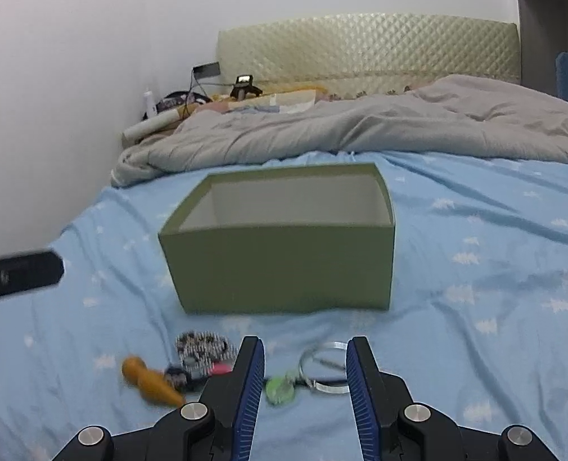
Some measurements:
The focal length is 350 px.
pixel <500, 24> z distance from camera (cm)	141.2
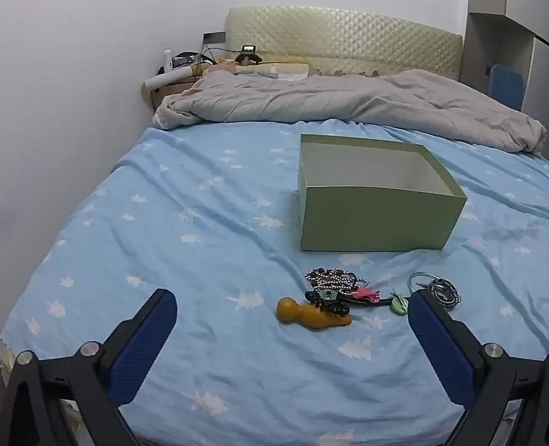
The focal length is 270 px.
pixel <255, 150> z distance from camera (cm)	64.9
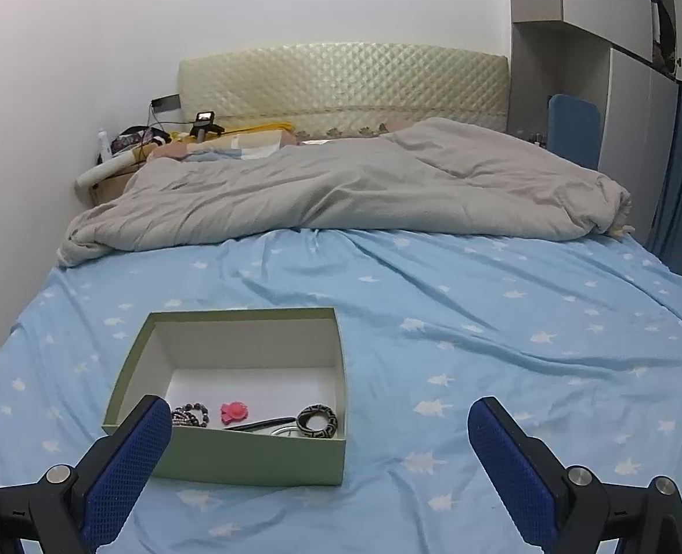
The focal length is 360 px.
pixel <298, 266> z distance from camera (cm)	67.6
